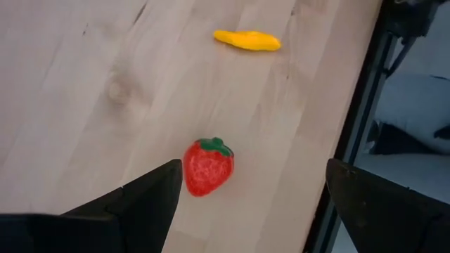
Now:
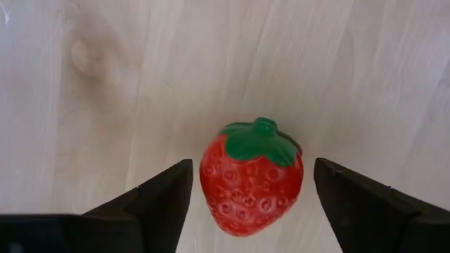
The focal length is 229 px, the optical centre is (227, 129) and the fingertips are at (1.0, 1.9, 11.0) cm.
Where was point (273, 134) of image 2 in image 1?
[222, 145]
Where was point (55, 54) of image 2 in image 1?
[98, 87]
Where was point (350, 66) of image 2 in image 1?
[259, 117]
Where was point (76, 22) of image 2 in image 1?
[117, 72]
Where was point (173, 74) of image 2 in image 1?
[170, 108]
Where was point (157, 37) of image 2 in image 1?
[164, 87]
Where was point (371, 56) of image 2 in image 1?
[267, 114]
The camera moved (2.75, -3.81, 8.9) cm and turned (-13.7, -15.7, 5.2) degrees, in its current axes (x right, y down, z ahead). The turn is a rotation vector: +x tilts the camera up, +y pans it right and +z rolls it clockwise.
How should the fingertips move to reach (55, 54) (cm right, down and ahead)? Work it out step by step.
In image 1: (98, 87)
Lens distortion: small
Without the rotation = (98, 87) rotated by (13.7, 15.7, -5.2) degrees = (160, 44)
Shift in x = 160 − 55 = 105 px
Pixels from centre = 160 − 227 = -67 px
Depth = (focal length × move right − pixels from centre × move ahead) ÷ shift = (229 × 2.75 − (-67) × 8.9) ÷ 105 = (629.75 − (-596.3)) ÷ 105 = 1226.05 ÷ 105 = 11.7 cm
Right of the camera = (x − centre x) × depth ÷ focal length = (55 − 227) × 11.7 ÷ 229 = -8.8 cm
Down from the camera = (y − centre y) × depth ÷ focal length = (54 − 129) × 11.7 ÷ 229 = -3.8 cm
From the fingertips = (right, down, depth) − fingertips = (-8.8, -3.8, 11.7) − (1.0, 1.9, 11.0) = (-9.8, -5.7, 0.7) cm
Between the fingers? no
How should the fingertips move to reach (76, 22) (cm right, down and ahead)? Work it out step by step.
In image 1: (117, 72)
Lens distortion: small
Without the rotation = (117, 72) rotated by (13.7, 15.7, -5.2) degrees = (174, 25)
Shift in x = 174 − 76 = 98 px
Pixels from centre = 174 − 227 = -53 px
Depth = (focal length × move right − pixels from centre × move ahead) ÷ shift = (229 × 2.75 − (-53) × 8.9) ÷ 98 = (629.75 − (-471.7)) ÷ 98 = 1101.45 ÷ 98 = 11.2 cm
Right of the camera = (x − centre x) × depth ÷ focal length = (76 − 227) × 11.2 ÷ 229 = -7.4 cm
Down from the camera = (y − centre y) × depth ÷ focal length = (22 − 129) × 11.2 ÷ 229 = -5.2 cm
From the fingertips = (right, down, depth) − fingertips = (-7.4, -5.2, 11.2) − (1.0, 1.9, 11.0) = (-8.4, -7.1, 0.2) cm
Between the fingers? no
